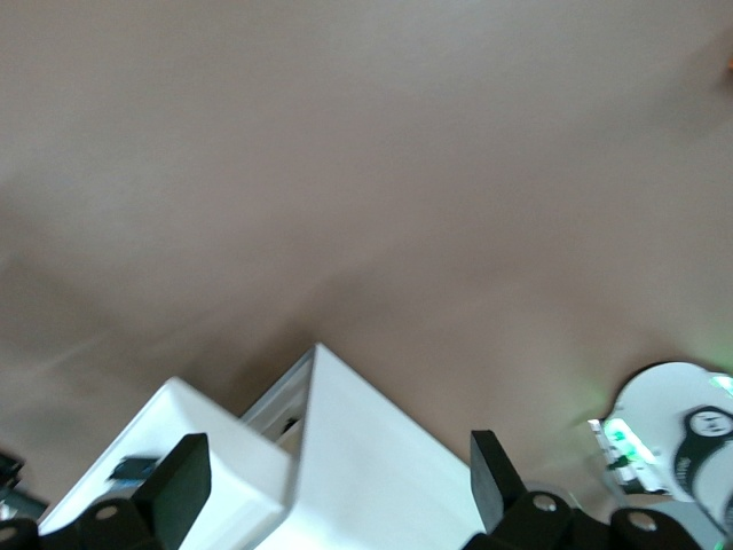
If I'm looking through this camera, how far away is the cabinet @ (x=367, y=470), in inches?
approx. 17.4 inches
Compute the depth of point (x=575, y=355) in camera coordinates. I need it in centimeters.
approx. 62.0 centimeters
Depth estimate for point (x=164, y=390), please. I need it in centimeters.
approx. 36.6 centimeters
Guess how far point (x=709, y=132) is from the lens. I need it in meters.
approx. 0.519 meters
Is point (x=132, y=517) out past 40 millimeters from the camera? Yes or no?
yes
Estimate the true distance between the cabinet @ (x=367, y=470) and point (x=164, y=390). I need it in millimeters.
approx. 209 millimeters
